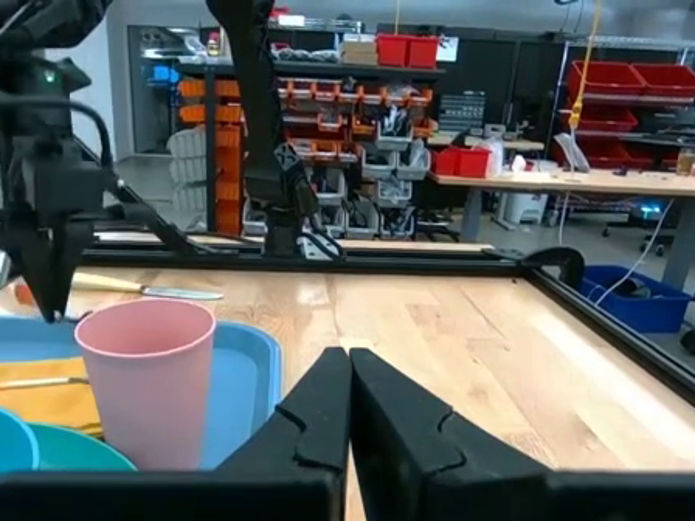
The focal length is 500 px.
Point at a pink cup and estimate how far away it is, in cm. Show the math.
Position in the image: (146, 338)
Endpoints: (132, 460), (147, 299)
Apparent span = √((147 − 132)² + (460 − 299)²) = 162 px
Physical span ≈ 9.6 cm
Distance from the camera = focal length × physical span / apparent span = 500 × 9.6 / 162 = 29.6 cm
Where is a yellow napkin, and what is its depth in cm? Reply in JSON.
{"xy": [61, 405], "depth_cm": 37.0}
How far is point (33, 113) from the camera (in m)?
0.35
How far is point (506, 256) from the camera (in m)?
0.74
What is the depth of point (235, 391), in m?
0.42
